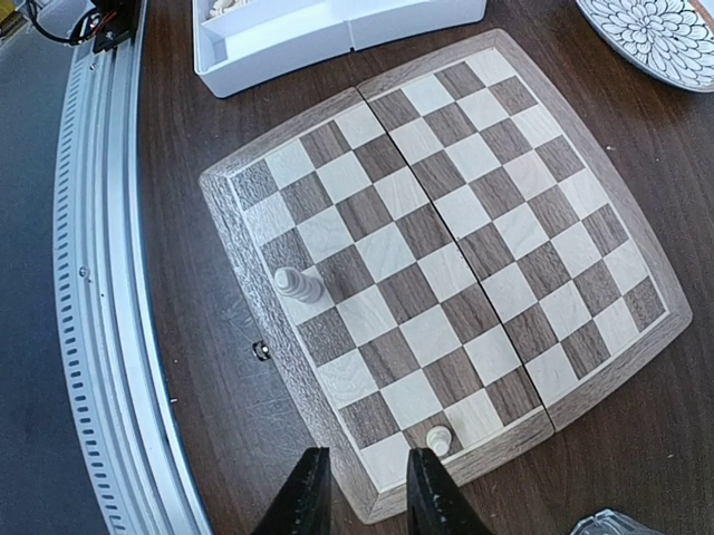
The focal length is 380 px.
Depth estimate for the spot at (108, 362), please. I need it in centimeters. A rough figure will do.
It's about 28 cm away.

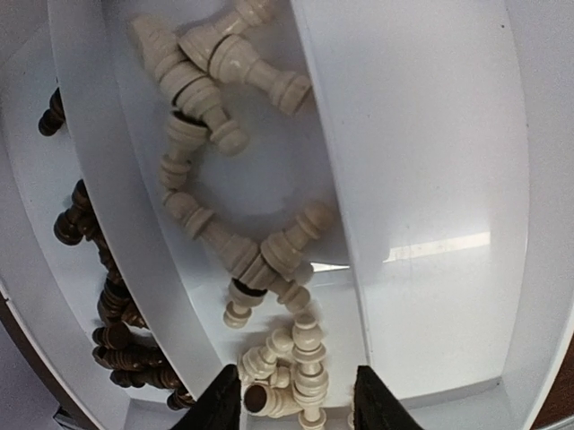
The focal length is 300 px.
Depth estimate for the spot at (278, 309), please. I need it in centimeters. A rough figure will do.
It's about 13 cm away.

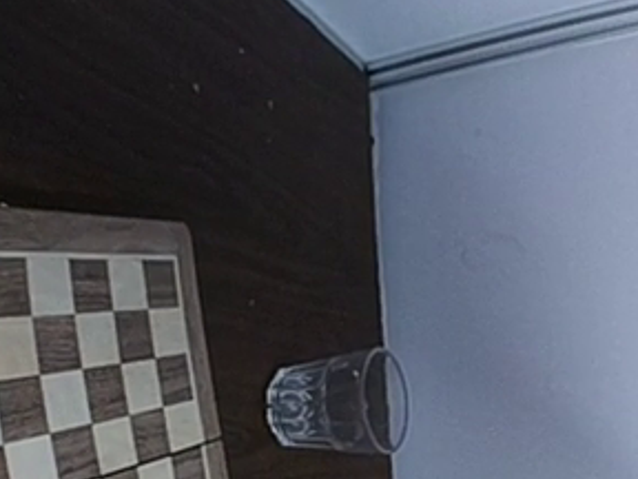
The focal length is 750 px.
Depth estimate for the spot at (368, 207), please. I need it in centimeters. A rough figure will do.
It's about 82 cm away.

